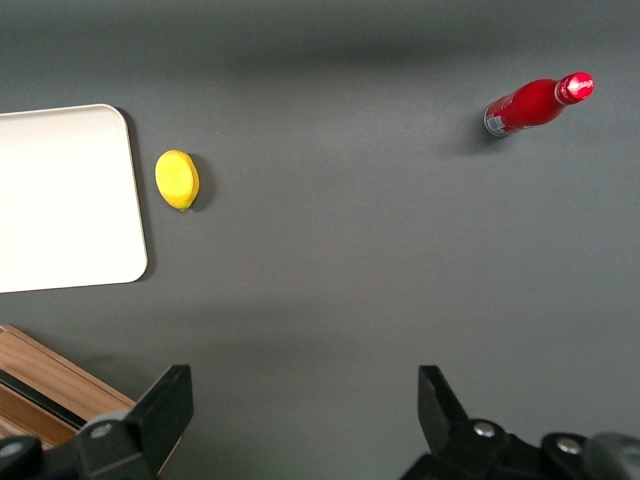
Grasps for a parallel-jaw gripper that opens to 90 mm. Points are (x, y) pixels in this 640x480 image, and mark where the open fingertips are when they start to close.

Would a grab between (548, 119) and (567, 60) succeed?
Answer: Yes

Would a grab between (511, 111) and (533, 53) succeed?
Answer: No

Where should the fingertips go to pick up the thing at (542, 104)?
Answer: [[550, 69], [568, 120]]

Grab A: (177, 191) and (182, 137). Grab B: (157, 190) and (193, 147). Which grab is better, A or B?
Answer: B

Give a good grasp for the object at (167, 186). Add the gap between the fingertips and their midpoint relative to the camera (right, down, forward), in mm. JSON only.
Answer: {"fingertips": [[153, 180], [208, 172]], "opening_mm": 84, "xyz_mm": [-213, -95, 572]}

